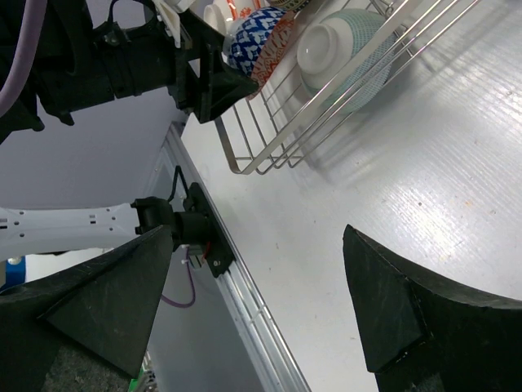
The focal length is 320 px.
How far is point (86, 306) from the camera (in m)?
0.081
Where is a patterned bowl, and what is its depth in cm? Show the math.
Pixel: (258, 45)
Edges: (235, 31), (280, 60)
Span in the image = √((280 − 235)² + (60 − 31)²) = 54 px
Physical span ≈ 6.0 cm
Distance = focal length × physical span ÷ span in the image = 320 × 6.0 ÷ 54 = 35.6 cm
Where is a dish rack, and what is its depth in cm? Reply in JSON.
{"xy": [289, 126], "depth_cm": 32.0}
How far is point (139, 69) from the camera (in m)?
0.284
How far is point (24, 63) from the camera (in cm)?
21.4
